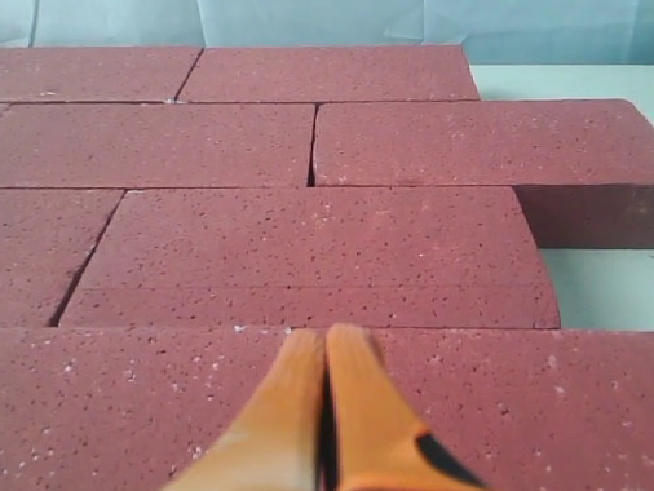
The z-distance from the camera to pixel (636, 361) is 28cm.
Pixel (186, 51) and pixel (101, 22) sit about 20cm from each other.
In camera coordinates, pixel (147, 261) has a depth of 34cm.
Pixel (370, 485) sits 7cm from the camera.
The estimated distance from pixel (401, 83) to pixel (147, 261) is 27cm.
